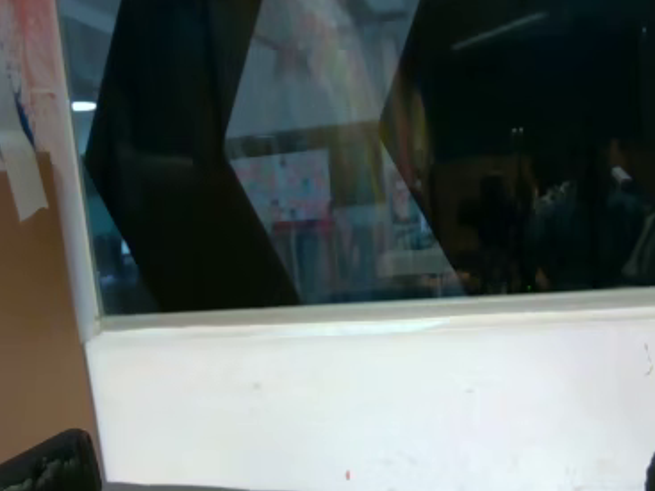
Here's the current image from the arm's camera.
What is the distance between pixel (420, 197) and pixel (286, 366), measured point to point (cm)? About 26.4 cm.
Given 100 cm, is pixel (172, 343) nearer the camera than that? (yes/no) yes
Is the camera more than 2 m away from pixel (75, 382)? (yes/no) no
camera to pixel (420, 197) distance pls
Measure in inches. 27.3 in.
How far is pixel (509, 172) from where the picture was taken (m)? Maybe 0.662 m.
